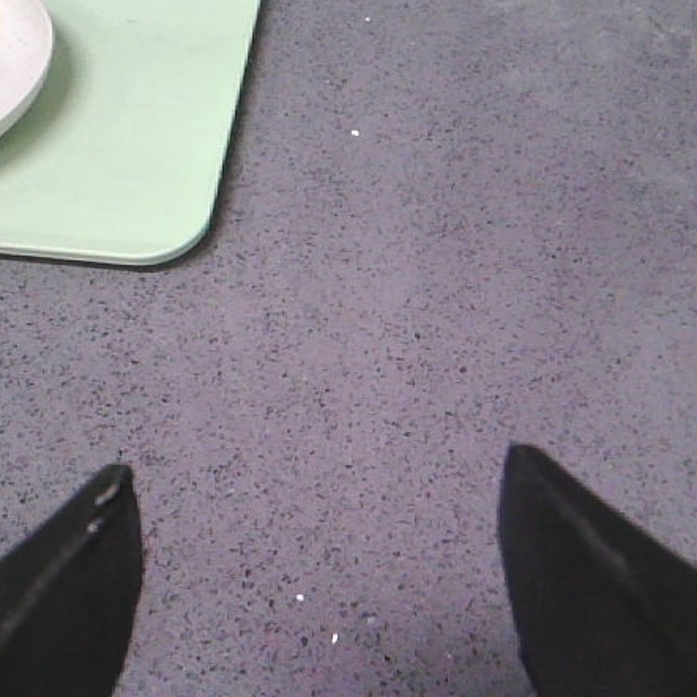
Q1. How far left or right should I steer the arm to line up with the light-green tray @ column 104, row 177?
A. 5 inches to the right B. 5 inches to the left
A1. B

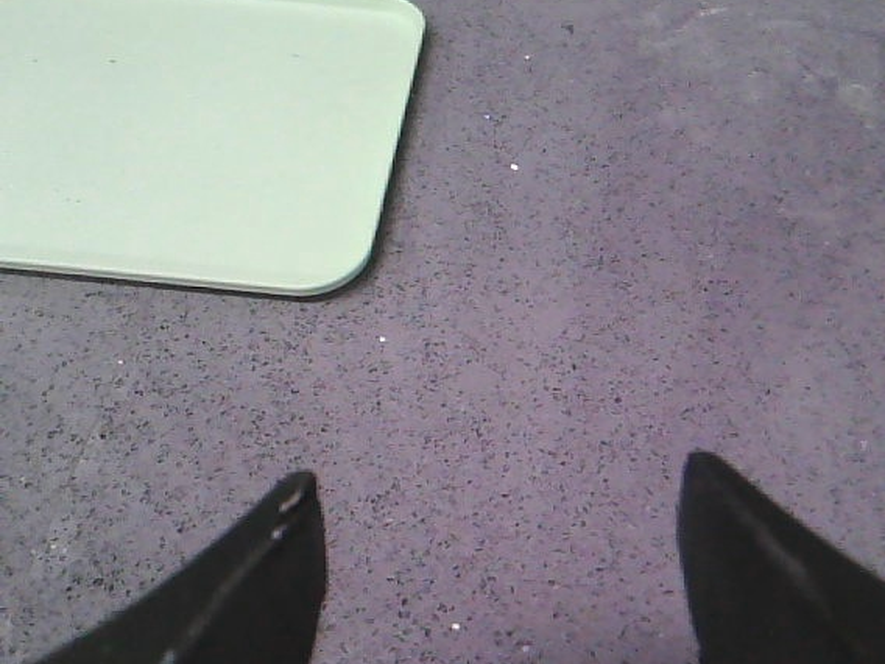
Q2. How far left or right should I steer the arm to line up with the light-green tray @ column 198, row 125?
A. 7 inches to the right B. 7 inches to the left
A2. B

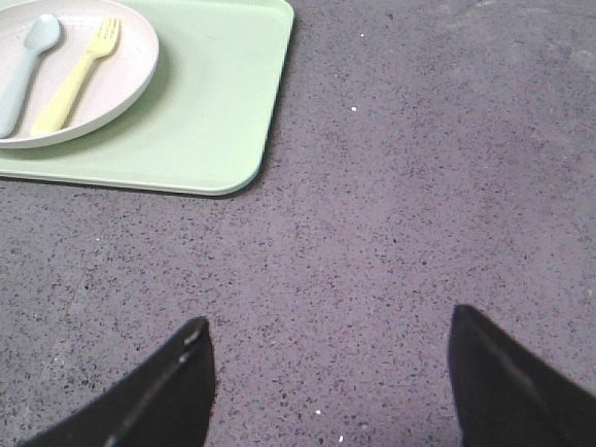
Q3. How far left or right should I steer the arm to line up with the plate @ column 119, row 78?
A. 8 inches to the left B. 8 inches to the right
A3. A

